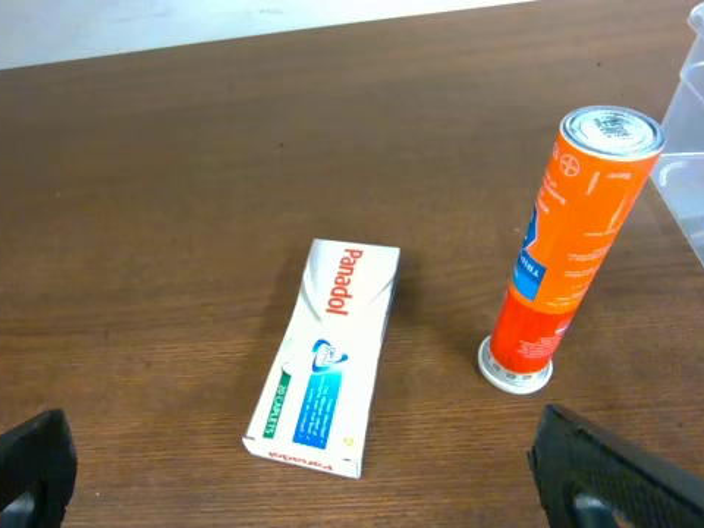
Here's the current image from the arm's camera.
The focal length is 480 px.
Point (101, 433) and point (525, 251): which one is nearer to the camera? Answer in a sentence.
Of point (101, 433) and point (525, 251), the camera is closer to point (525, 251).
Based on this photo, what's the distance between point (525, 251) and point (101, 433) (m)? Answer in a sentence.
The distance from point (525, 251) to point (101, 433) is 0.217 meters.
Find out if point (302, 33) is farther than 0.3 meters from the camera
Write 1 for yes and 0 for no.
1
